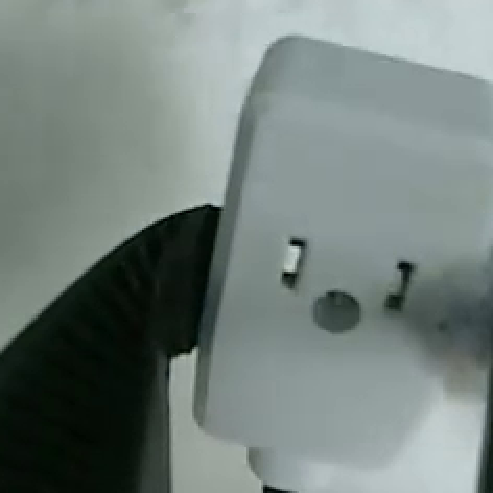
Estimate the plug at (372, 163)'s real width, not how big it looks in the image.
2.9 cm.
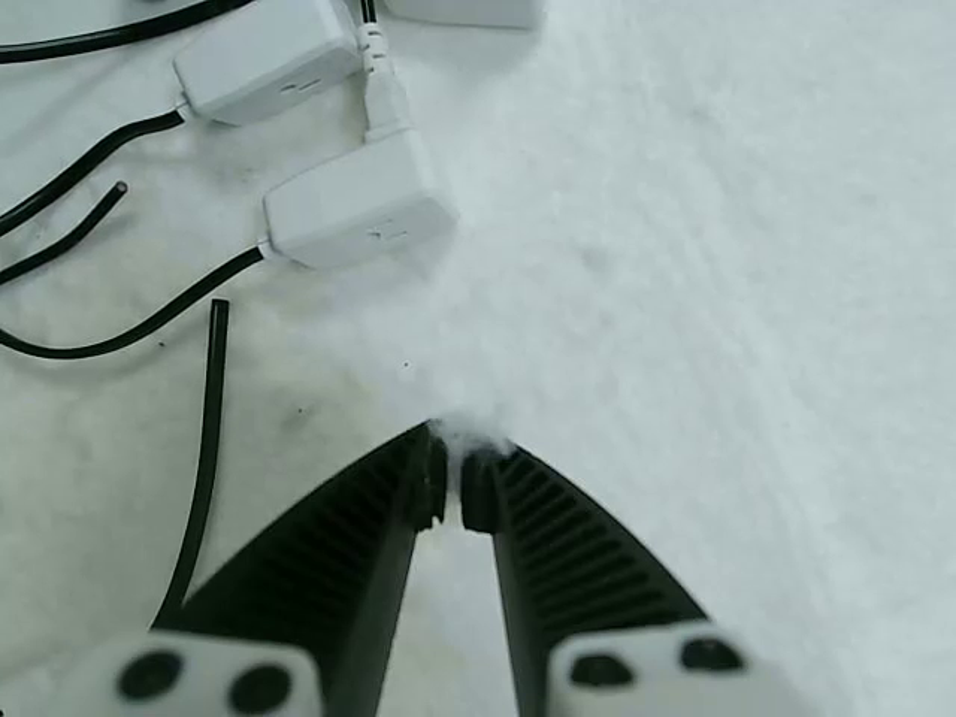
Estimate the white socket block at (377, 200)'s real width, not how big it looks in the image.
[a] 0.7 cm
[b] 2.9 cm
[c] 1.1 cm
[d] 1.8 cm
b
